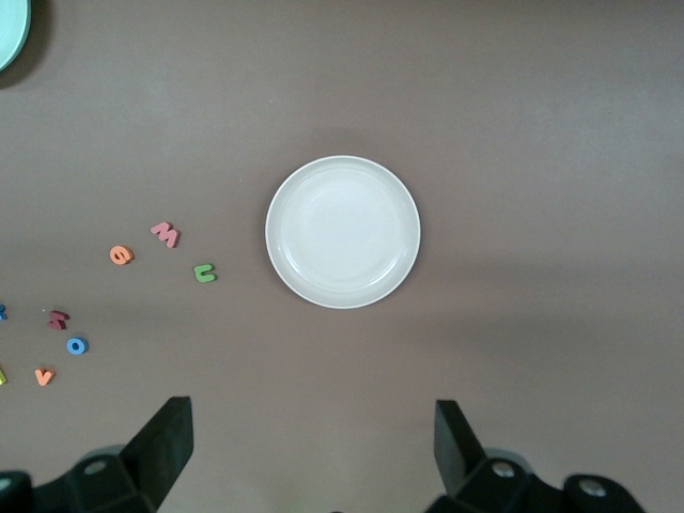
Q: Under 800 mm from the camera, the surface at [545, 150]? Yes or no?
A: yes
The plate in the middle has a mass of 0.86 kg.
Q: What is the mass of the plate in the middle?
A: The plate in the middle has a mass of 0.86 kg.
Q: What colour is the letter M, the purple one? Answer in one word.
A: Pink
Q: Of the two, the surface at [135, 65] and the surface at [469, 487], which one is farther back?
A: the surface at [135, 65]
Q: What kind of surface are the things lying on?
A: A plain grey-brown surface
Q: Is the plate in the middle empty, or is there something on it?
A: It is empty
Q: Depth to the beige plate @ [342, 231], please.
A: 552 mm
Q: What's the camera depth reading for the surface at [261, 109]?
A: 525 mm
